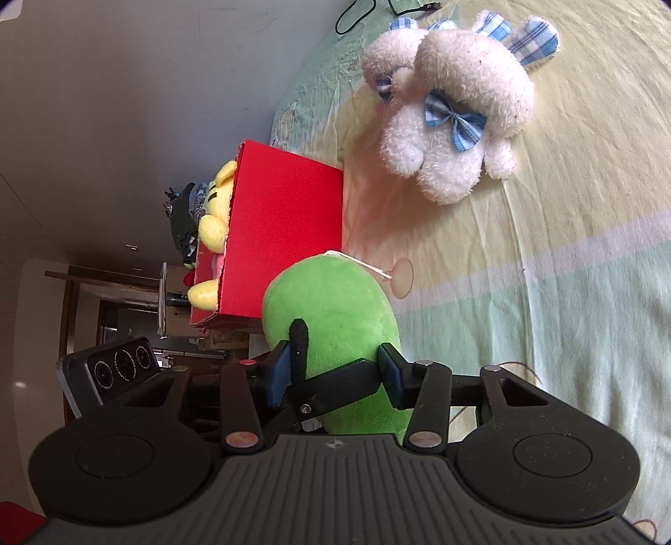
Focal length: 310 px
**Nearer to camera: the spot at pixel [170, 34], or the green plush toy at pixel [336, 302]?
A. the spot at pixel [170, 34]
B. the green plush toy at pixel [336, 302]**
B.

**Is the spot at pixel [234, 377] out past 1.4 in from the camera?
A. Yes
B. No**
A.

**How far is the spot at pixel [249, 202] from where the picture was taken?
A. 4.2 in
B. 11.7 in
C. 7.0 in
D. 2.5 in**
B.

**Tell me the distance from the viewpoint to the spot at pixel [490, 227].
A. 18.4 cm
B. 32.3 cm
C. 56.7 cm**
A.

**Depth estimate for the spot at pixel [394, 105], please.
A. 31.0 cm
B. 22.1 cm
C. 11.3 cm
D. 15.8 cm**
B.

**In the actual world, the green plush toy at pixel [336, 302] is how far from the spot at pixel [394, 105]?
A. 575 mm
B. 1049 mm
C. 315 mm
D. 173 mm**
D.

